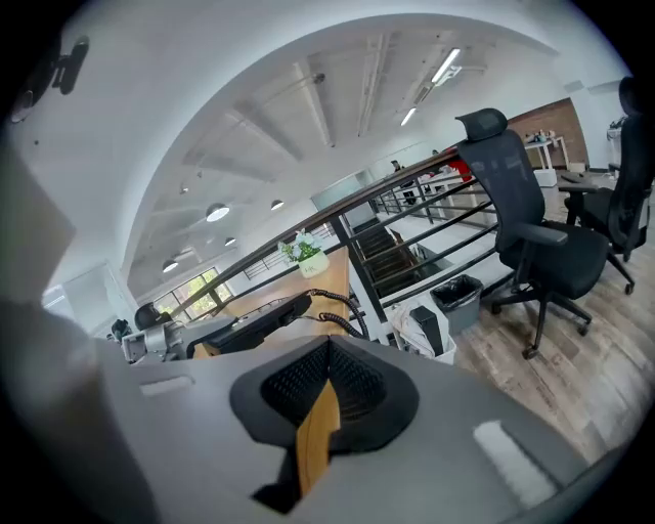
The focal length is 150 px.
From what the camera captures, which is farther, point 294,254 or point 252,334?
point 294,254

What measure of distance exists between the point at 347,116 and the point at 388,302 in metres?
5.358

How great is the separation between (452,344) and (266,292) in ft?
3.122

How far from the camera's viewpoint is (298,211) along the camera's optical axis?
21.890ft

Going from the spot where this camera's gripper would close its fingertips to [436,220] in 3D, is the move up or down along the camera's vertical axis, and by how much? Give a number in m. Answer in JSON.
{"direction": "up", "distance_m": 0.653}

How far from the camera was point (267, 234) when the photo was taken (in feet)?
22.098

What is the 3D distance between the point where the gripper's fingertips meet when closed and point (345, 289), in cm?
30.5

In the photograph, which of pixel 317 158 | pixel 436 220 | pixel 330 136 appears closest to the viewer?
pixel 436 220

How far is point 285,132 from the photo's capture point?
348.3 centimetres

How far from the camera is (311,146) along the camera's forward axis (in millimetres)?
4940

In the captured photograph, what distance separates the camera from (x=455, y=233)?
66.82 inches

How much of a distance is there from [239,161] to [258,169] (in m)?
0.982

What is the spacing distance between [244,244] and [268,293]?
7210 mm

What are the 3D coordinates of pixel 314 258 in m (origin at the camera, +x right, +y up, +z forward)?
(-0.060, 0.001, 0.594)

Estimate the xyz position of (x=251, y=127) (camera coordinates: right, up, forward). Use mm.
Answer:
(-1715, 2858, 2543)

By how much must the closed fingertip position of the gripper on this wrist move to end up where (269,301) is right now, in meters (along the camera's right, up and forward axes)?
(-0.248, -0.127, 0.509)

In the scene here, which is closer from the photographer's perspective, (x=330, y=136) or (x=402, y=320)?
(x=402, y=320)

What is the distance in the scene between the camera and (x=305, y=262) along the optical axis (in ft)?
1.948

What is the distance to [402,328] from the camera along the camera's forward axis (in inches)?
24.21

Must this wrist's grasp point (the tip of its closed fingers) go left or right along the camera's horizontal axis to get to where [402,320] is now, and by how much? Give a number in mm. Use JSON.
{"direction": "right", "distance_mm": 340}

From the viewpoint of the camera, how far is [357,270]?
900mm

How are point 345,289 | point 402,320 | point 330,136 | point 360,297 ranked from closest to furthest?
point 345,289 < point 402,320 < point 360,297 < point 330,136

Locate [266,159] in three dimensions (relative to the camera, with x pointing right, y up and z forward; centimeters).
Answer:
(-200.5, 314.6, 419.3)

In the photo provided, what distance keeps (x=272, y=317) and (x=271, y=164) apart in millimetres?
5849

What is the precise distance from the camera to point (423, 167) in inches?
27.41

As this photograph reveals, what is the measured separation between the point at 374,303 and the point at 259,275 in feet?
24.236

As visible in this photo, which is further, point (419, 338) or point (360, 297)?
point (360, 297)
